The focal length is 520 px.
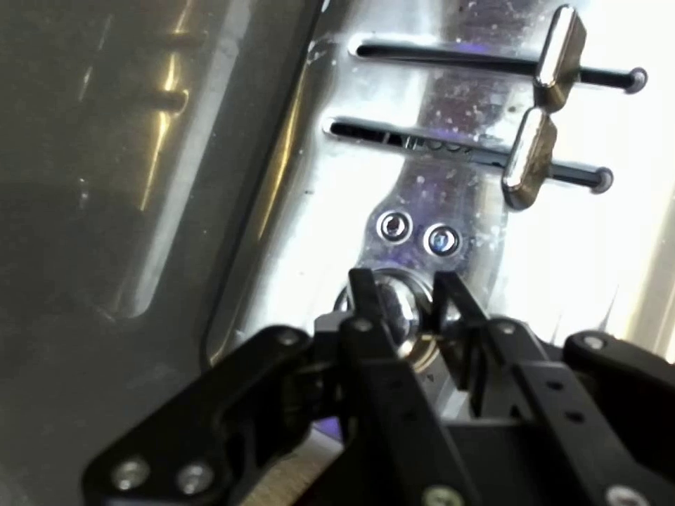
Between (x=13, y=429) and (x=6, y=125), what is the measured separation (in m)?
0.11

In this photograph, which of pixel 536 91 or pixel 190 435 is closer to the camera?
pixel 190 435

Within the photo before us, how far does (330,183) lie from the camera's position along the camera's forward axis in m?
0.21

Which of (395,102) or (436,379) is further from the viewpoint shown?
(395,102)

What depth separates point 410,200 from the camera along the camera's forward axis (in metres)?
0.20

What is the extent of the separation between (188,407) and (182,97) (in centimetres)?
15.7

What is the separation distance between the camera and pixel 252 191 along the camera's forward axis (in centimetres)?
23.9

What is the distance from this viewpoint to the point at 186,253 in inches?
9.36

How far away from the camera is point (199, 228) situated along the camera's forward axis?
24.0 centimetres

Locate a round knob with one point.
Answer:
[399, 309]

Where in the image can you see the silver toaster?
[475,200]

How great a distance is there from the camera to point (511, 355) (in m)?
0.12

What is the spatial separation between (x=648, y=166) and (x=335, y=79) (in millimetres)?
123

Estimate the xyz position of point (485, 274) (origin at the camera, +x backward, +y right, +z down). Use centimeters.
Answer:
(-18.3, 5.2, 0.8)

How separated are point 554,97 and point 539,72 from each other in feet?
0.03

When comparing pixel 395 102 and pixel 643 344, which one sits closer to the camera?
pixel 643 344

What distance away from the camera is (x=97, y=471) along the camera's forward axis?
8.0 cm

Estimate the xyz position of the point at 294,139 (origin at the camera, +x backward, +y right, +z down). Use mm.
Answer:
(-229, -19, -51)

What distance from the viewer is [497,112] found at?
0.19 metres
